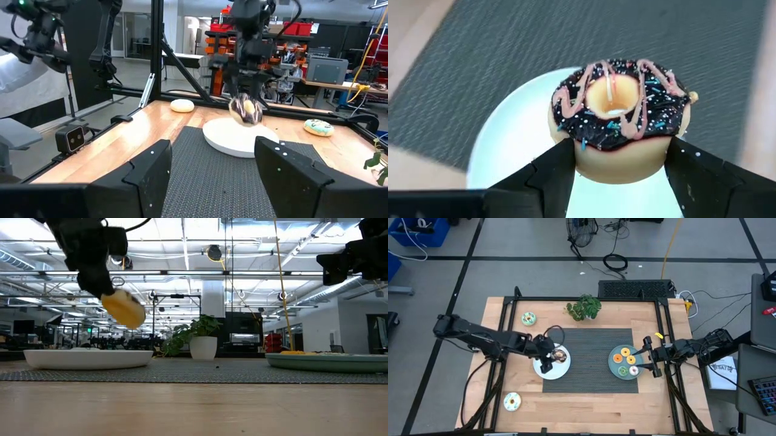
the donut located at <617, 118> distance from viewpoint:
0.098 m
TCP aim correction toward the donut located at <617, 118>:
0.001 m to the left, then 0.016 m up
